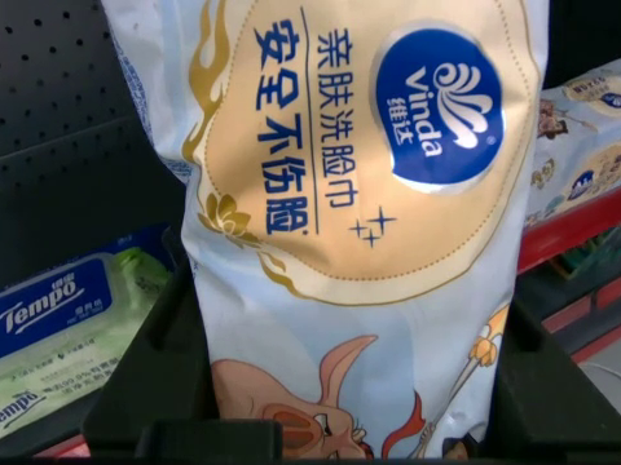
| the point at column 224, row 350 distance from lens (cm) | 8.5 |
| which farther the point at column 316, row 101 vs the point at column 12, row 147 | point at column 12, row 147 |
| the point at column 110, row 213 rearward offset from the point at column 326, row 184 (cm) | 35.4 |
